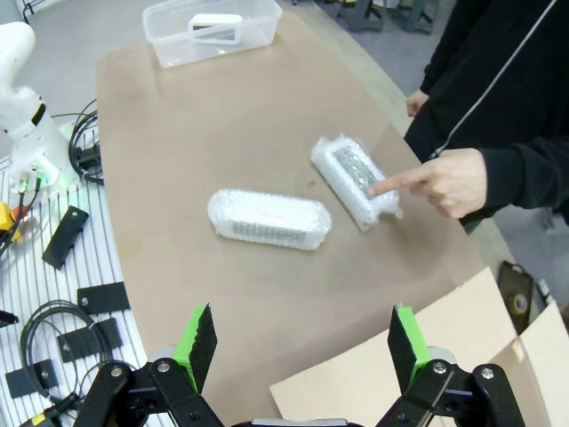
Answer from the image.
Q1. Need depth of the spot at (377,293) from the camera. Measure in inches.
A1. 19.4

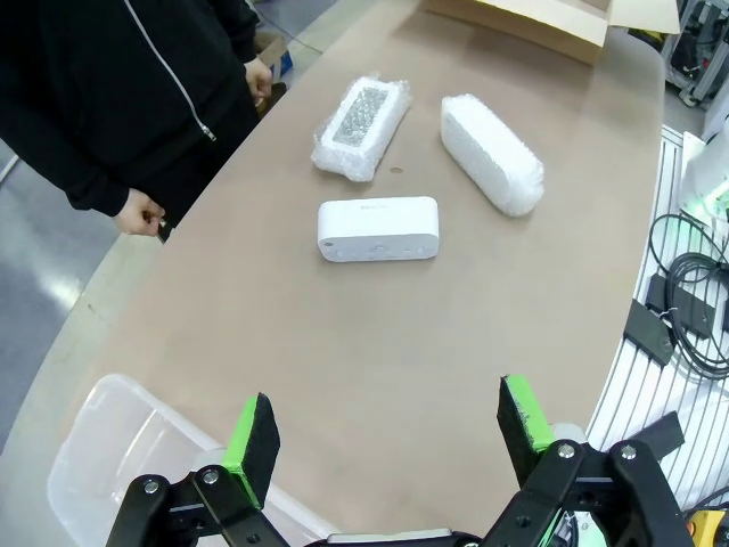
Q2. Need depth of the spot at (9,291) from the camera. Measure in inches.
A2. 63.7

